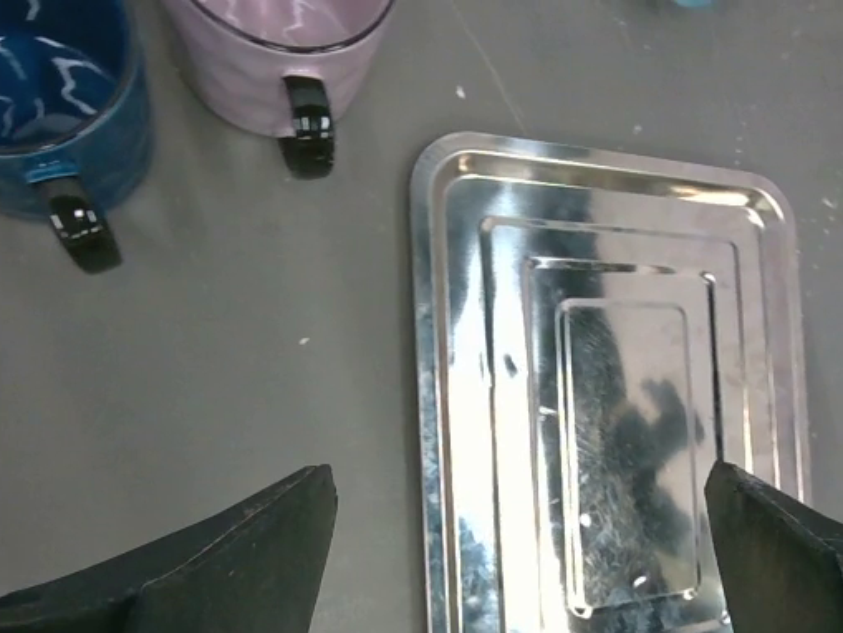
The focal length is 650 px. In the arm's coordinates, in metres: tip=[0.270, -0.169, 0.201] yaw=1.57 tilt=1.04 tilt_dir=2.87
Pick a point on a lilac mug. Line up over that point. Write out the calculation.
Lilac mug: at (279, 67)
Going straight down, the gripper lands at: (370, 477)
Error right in the picture ≈ -0.053 m
Error up in the picture ≈ 0.152 m
Picture right, in the arm's axes = (cos(yaw), sin(yaw)) = (cos(1.57), sin(1.57)) = (0.001, 1.000)
Picture up, in the arm's axes = (-sin(yaw), cos(yaw)) = (-1.000, 0.001)
Move = error right × picture right + error up × picture up = -0.053 × (0.001, 1.000) + 0.152 × (-1.000, 0.001) = (-0.152, -0.053) m
Goal = tip + move = (0.270, -0.169) + (-0.152, -0.053) = (0.118, -0.222) m
Distance to move = √((-0.152)² + (-0.053)²) = 0.161 m
Lined up already (within 0.02 m)? 0.161 ≥ 0.02, so no
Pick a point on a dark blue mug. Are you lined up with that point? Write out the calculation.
Dark blue mug: at (62, 91)
Going straight down, the gripper lands at: (370, 477)
Error right in the picture ≈ -0.136 m
Error up in the picture ≈ 0.163 m
Picture right, in the arm's axes = (cos(yaw), sin(yaw)) = (cos(1.57), sin(1.57)) = (0.001, 1.000)
Picture up, in the arm's axes = (-sin(yaw), cos(yaw)) = (-1.000, 0.001)
Move = error right × picture right + error up × picture up = -0.136 × (0.001, 1.000) + 0.163 × (-1.000, 0.001) = (-0.163, -0.136) m
Goal = tip + move = (0.270, -0.169) + (-0.163, -0.136) = (0.107, -0.305) m
Distance to move = √((-0.163)² + (-0.136)²) = 0.212 m
Lined up (within 0.02 m)? 0.212 ≥ 0.02, so no
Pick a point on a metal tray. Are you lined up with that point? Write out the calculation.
Metal tray: at (610, 347)
Going straight down, the gripper lands at: (370, 477)
Error right in the picture ≈ 0.136 m
Error up in the picture ≈ 0.074 m
Picture right, in the arm's axes = (cos(yaw), sin(yaw)) = (cos(1.57), sin(1.57)) = (0.001, 1.000)
Picture up, in the arm's axes = (-sin(yaw), cos(yaw)) = (-1.000, 0.001)
Move = error right × picture right + error up × picture up = 0.136 × (0.001, 1.000) + 0.074 × (-1.000, 0.001) = (-0.074, 0.136) m
Goal = tip + move = (0.270, -0.169) + (-0.074, 0.136) = (0.196, -0.033) m
Distance to move = √((-0.074)² + 0.136²) = 0.155 m
Lined up (within 0.02 m)? 0.155 ≥ 0.02, so no
